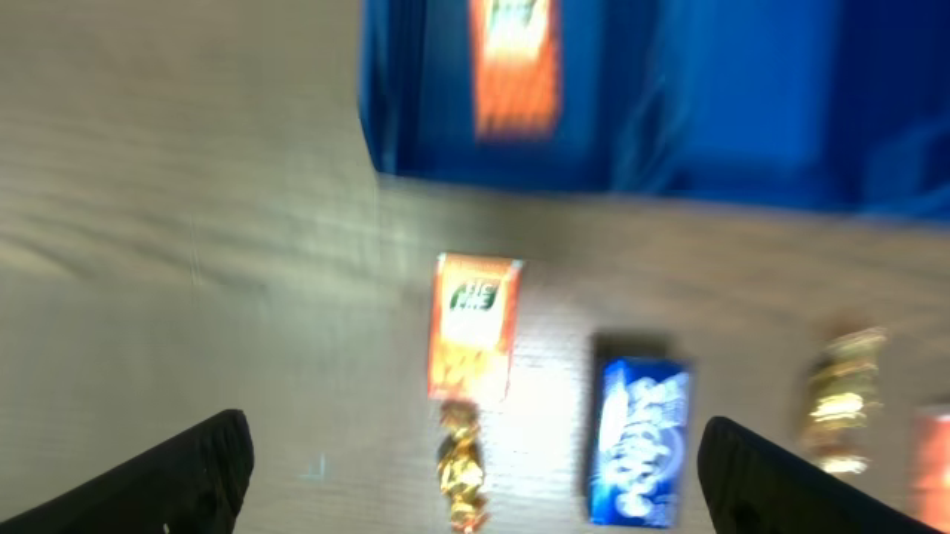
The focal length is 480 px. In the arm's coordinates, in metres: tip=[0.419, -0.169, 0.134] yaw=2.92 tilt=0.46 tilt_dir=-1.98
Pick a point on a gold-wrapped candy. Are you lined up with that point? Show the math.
Gold-wrapped candy: pixel (460, 454)
Going straight down, the gripper lands at: (457, 339)
Gap right in the picture ≈ 0.003 m
Gap up in the picture ≈ -0.060 m
Picture right, in the arm's axes = (cos(yaw), sin(yaw)) = (cos(2.92), sin(2.92)) = (-0.976, 0.220)
Picture up, in the arm's axes = (-sin(yaw), cos(yaw)) = (-0.220, -0.976)
Move = gap right × picture right + gap up × picture up = 0.003 × (-0.976, 0.220) + (-0.060) × (-0.220, -0.976) = (0.010, 0.059) m
Target = tip + move = (0.419, -0.169) + (0.010, 0.059) = (0.429, -0.110) m
Length of the move = √(0.010² + 0.059²) = 0.060 m
Lined up (within 0.02 m)? 0.060 ≥ 0.02, so no
